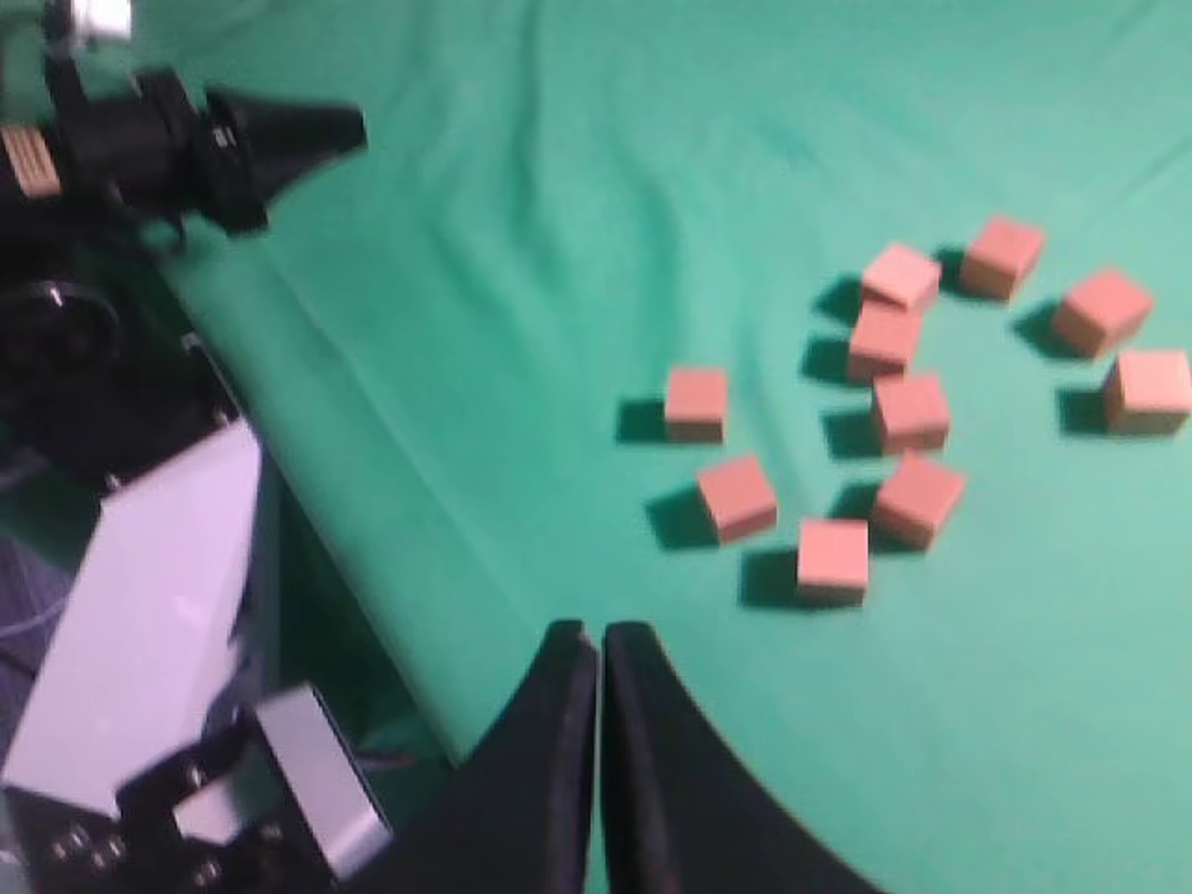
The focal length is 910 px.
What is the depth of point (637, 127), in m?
0.622
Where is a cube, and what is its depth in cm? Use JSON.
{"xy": [1103, 311], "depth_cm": 45.1}
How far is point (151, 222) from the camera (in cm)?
45.8
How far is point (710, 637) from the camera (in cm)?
42.3
